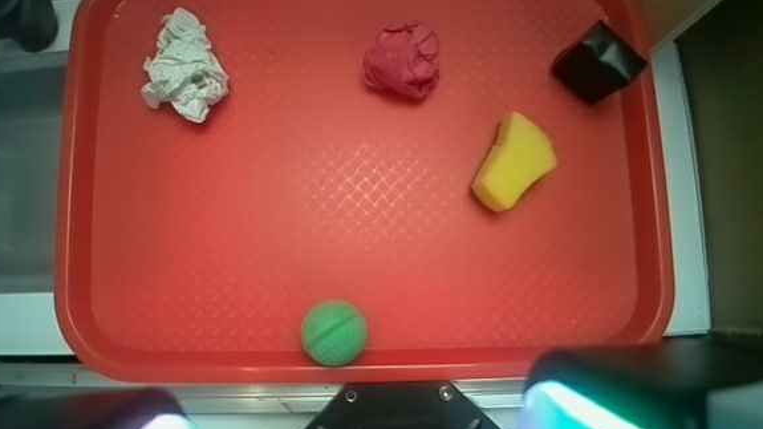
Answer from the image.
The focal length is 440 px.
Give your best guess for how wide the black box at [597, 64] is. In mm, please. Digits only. 46
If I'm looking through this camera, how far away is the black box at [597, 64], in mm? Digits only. 265
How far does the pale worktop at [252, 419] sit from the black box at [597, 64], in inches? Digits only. 12
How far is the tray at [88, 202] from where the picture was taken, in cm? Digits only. 29
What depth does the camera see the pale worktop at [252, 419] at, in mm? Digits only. 282
